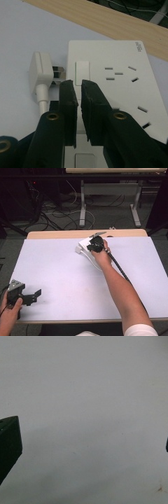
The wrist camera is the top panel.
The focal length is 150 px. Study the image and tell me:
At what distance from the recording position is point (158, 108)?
0.136m

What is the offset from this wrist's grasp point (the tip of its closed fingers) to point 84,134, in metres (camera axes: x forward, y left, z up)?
(-0.008, -0.007, -0.028)

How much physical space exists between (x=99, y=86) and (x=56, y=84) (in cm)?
5.1

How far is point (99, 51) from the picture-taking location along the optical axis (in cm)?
16.8

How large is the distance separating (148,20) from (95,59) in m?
1.422

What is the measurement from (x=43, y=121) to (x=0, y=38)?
0.637 feet

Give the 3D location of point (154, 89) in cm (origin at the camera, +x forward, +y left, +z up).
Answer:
(14.6, -6.3, -0.5)

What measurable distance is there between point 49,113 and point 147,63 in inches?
5.00

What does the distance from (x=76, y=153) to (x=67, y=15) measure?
0.781 ft

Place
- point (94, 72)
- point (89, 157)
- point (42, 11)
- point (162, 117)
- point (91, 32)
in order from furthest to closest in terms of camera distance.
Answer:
point (42, 11) → point (91, 32) → point (94, 72) → point (162, 117) → point (89, 157)

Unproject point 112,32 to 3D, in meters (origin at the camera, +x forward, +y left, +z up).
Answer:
(0.256, -0.046, 0.084)

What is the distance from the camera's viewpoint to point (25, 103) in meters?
0.155

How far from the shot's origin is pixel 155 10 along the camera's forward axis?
1467mm

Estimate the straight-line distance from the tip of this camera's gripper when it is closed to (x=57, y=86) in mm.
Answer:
62

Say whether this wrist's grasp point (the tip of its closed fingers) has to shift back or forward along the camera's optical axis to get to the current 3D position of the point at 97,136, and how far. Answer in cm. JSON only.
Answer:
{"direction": "back", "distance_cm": 3.6}

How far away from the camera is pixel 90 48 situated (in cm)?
16.9

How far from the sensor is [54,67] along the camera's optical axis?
16.6cm

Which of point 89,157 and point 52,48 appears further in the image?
point 52,48

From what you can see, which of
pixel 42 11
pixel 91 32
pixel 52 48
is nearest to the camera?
pixel 52 48

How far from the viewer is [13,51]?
19.4 centimetres

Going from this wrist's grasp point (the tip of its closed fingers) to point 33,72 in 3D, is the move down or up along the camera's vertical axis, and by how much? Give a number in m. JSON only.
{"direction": "up", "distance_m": 0.018}

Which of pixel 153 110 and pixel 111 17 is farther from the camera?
pixel 111 17

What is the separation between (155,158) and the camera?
0.165ft

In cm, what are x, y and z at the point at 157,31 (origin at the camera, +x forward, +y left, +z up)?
(26.5, -11.9, 8.5)

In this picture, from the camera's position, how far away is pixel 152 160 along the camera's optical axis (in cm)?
5.0

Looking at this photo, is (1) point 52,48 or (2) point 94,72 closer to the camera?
(2) point 94,72

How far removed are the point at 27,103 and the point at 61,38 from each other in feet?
0.349
